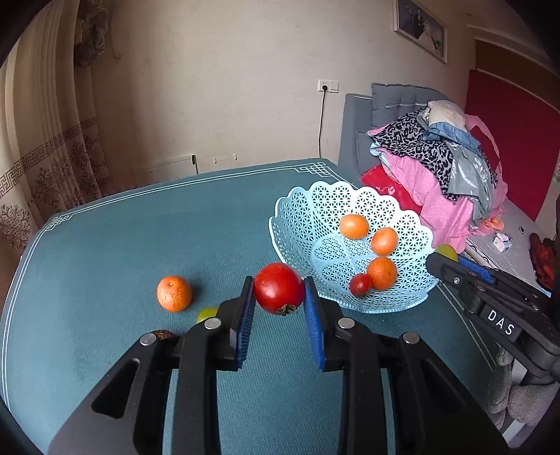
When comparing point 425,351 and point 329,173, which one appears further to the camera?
point 329,173

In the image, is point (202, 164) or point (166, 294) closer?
point (166, 294)

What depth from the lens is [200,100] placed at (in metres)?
1.059

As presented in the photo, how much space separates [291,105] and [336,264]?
1.365 metres

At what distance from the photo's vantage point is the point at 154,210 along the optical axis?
1.149 feet

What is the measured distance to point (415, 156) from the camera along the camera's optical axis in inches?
41.51

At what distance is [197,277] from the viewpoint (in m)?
0.248

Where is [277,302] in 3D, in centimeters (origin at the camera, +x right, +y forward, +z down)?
(0.0, 10.1, 3.5)

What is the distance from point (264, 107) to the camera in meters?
1.243

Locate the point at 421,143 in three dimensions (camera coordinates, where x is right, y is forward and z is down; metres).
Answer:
(0.897, 1.039, -0.537)

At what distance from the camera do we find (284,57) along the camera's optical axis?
106.0 centimetres

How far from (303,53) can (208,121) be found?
0.791 metres

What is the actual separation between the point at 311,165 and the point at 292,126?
3.441ft

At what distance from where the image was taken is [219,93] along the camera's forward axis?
3.544ft

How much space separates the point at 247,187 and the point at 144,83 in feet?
3.662

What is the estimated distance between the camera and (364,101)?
51.98 inches

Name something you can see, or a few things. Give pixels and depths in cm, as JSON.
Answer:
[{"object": "red tomato", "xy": [278, 288], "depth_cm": 10.2}, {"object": "light-blue lattice basket", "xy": [308, 213], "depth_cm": 30.8}, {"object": "orange mandarin", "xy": [173, 294], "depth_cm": 19.6}]
